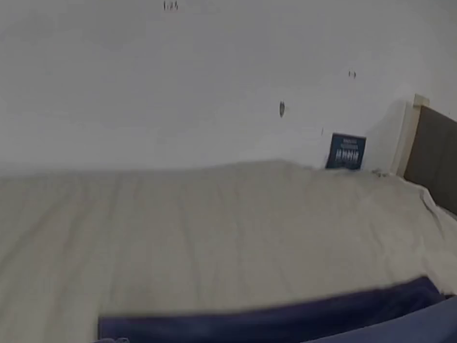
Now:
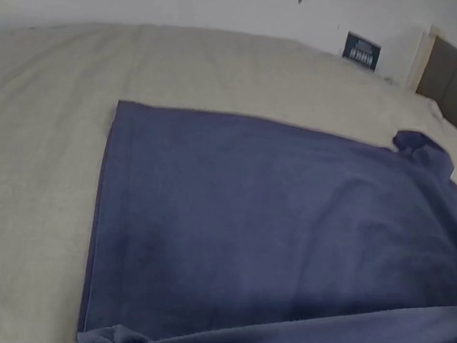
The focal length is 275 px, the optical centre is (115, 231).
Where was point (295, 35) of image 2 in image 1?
[278, 153]
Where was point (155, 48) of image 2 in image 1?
[129, 241]
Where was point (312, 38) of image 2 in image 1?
[295, 152]
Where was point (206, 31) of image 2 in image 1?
[185, 180]
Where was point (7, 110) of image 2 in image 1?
out of view
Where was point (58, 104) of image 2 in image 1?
out of view
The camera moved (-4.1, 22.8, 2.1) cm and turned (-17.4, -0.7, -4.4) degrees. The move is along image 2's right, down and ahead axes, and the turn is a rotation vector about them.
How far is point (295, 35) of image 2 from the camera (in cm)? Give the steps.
Same point in image 1: (278, 153)
Lens distortion: too large to triangulate
Estimated depth: about 62.8 cm
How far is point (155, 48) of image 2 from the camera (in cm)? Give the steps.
Same point in image 1: (129, 241)
Lens distortion: too large to triangulate
Estimated depth: about 45.7 cm
